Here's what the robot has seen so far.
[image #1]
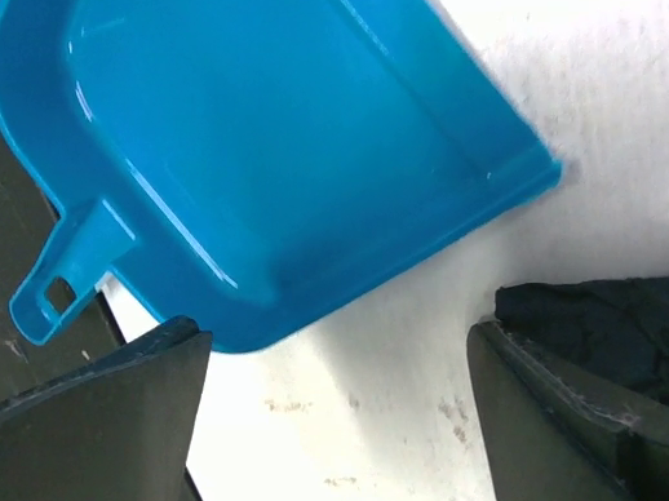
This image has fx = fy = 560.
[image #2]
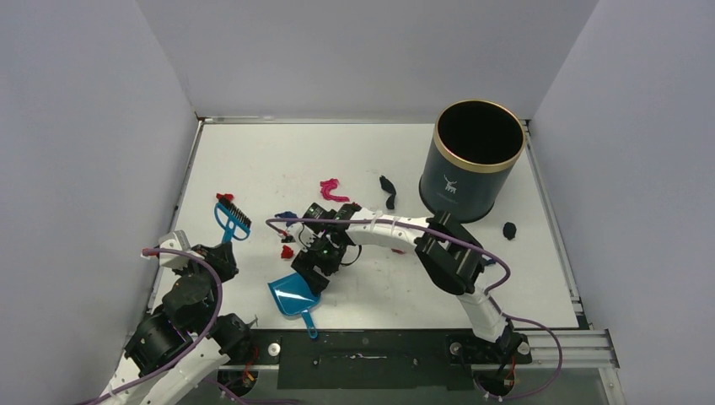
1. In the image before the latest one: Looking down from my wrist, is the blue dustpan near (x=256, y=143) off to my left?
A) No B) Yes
B)
